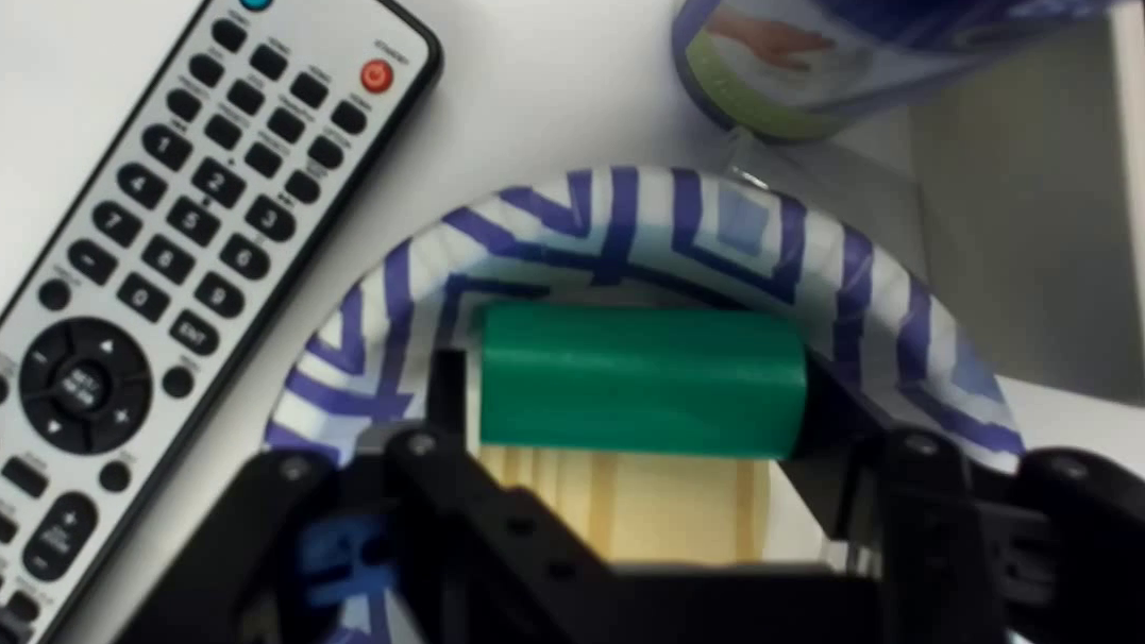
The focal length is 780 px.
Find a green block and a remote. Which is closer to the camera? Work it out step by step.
Green block: pixel (640, 377), depth ≈ 14.5 cm
Remote: pixel (134, 270), depth ≈ 16.8 cm
Comparison: 14.5 < 16.8
Closer: green block
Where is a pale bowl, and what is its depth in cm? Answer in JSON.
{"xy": [848, 270], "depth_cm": 14.3}
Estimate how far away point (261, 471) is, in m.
0.113
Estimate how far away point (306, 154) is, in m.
0.166
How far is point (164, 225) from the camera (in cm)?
16.8
